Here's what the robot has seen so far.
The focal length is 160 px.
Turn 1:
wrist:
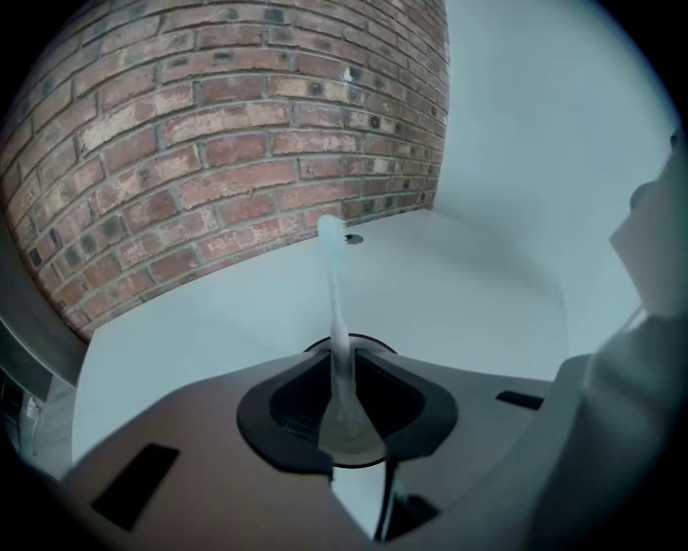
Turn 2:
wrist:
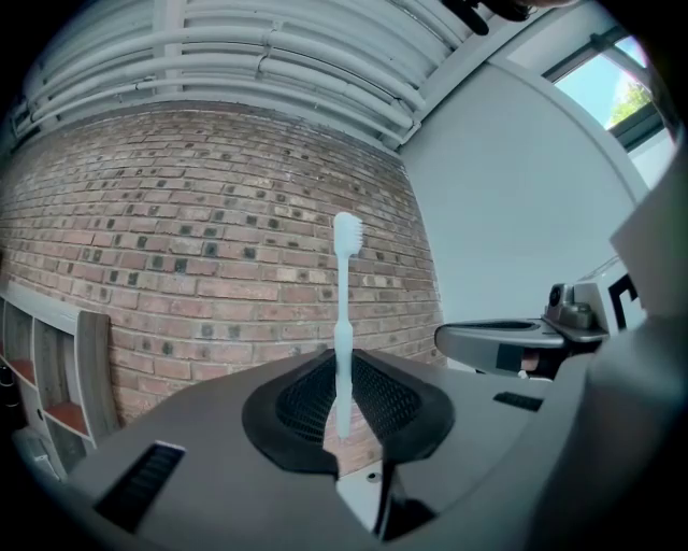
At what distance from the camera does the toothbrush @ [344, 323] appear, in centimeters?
11.3 centimetres.
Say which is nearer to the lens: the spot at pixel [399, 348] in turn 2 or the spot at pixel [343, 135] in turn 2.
The spot at pixel [399, 348] in turn 2.
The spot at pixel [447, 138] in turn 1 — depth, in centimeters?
50.7 centimetres.
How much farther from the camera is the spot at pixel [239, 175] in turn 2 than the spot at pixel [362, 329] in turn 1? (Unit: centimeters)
28.6 centimetres.
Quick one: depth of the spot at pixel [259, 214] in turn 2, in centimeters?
50.9 centimetres.
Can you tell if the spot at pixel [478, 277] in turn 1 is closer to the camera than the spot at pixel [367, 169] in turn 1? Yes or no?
Yes.
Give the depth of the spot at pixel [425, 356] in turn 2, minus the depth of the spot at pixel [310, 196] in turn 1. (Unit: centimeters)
31.8 centimetres.
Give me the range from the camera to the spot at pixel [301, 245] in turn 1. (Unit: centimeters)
38.8 centimetres.
